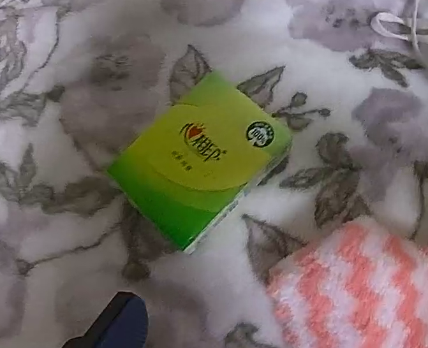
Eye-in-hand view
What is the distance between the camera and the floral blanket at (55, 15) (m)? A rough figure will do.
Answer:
0.20 meters.
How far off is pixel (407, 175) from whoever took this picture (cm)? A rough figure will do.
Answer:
16 centimeters.
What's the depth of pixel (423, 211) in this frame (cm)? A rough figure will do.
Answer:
16 centimeters.
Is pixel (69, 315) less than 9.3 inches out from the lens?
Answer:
Yes.
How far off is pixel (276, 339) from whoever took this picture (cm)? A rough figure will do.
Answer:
15 centimeters.
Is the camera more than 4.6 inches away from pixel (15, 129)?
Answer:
Yes.
